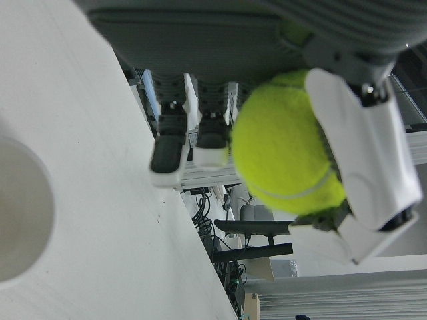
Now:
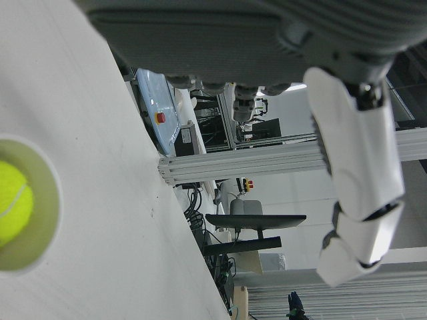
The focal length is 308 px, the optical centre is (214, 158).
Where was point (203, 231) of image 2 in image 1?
[212, 237]
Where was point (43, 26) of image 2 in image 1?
[44, 28]
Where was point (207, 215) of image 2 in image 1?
[216, 221]
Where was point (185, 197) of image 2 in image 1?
[194, 202]
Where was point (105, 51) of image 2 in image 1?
[109, 55]
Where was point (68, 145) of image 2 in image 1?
[70, 149]
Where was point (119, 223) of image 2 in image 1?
[123, 230]
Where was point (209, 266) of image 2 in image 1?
[219, 273]
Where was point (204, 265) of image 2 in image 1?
[213, 272]
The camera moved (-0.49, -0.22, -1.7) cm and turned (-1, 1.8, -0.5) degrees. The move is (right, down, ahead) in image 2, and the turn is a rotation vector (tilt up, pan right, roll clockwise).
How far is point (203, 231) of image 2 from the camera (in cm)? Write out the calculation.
Same point in image 1: (212, 237)
Lens distortion: small
With the camera's turn undone = (212, 237) rotated by (1, -1.8, 0.5) degrees = (202, 231)
Disparity in x = 202 - 203 = -1 px, too small to triangulate
Depth by eye ≈ 125.1 cm
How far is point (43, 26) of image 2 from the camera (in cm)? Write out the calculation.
Same point in image 1: (44, 28)
Lens distortion: small
With the camera's turn undone = (44, 28) rotated by (1, -1.8, 0.5) degrees = (31, 18)
Disparity in x = 31 - 43 = -12 px
Pixels from centre = 31 - 214 = -183 px
Depth = (focal length · move right - pixels from centre · move ahead) / disparity = (308 · (-0.49) - (-183) · (-1.7)) / (-12) = (-150.92 - 311.1) / (-12) = -462.02 / (-12) = 38.5 cm
